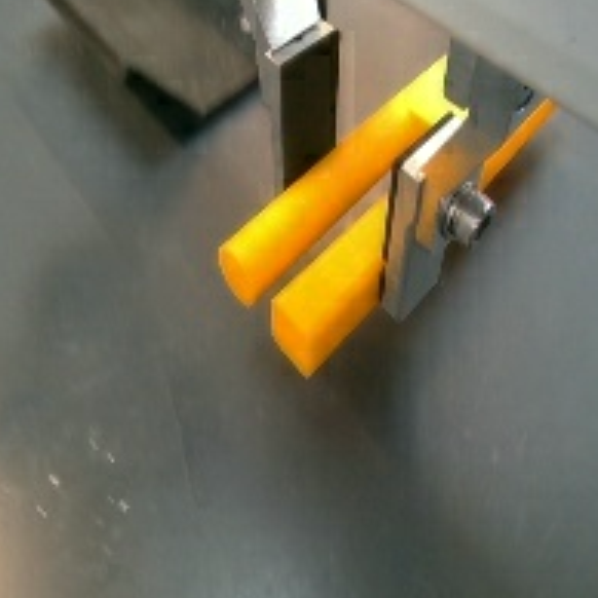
From the viewpoint of this photo, the spot at pixel 457,131 is 10.5 centimetres away.
Compared with the spot at pixel 245,143, the spot at pixel 399,23 is farther from the lens by 3.8 centimetres.
The estimated distance from the spot at pixel 245,143 to the spot at pixel 13,20 is 16.7 centimetres.
